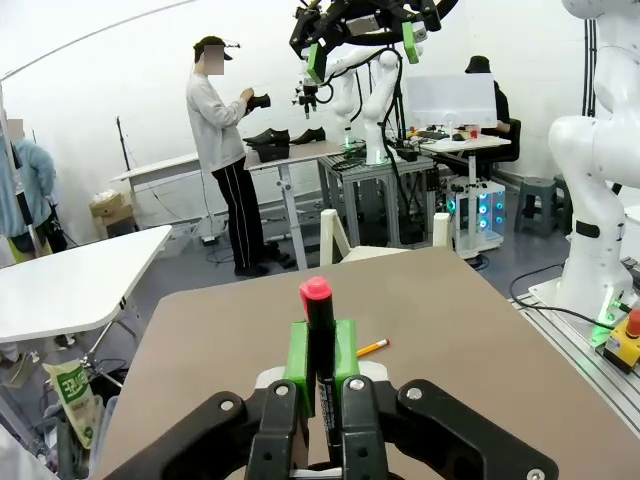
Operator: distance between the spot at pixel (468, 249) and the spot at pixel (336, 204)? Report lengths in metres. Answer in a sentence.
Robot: They're about 1.06 metres apart.
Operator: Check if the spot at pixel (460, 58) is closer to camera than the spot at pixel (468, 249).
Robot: no
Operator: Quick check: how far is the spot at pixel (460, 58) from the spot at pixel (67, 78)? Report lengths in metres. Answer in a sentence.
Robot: The distance is about 4.44 metres.
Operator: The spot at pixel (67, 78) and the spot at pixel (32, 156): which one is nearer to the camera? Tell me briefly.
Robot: The spot at pixel (32, 156).
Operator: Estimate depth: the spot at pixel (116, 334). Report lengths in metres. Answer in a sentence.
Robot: It's 2.23 metres away.
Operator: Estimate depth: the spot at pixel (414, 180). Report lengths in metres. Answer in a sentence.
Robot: It's about 2.58 metres away.
